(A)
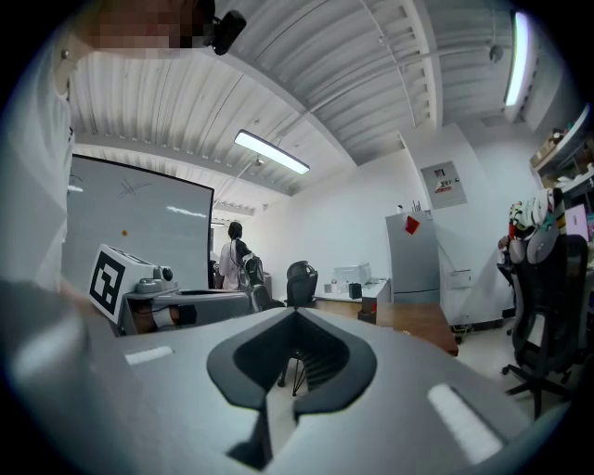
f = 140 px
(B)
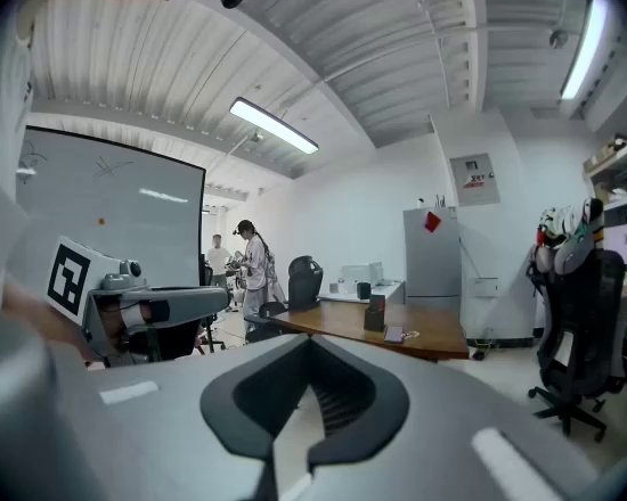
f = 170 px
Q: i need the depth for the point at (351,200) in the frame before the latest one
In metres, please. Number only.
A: 2.39
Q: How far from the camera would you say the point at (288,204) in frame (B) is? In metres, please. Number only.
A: 3.38
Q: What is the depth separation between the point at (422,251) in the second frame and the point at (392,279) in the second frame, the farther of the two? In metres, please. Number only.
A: 0.70
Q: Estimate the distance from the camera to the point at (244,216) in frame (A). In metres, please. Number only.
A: 4.53
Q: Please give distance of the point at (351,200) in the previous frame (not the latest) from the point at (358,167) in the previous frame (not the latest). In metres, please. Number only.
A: 0.68
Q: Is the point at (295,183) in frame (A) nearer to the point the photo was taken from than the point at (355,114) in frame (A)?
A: no
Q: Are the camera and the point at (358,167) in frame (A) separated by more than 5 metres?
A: no
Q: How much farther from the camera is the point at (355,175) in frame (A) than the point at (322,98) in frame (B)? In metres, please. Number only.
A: 0.73
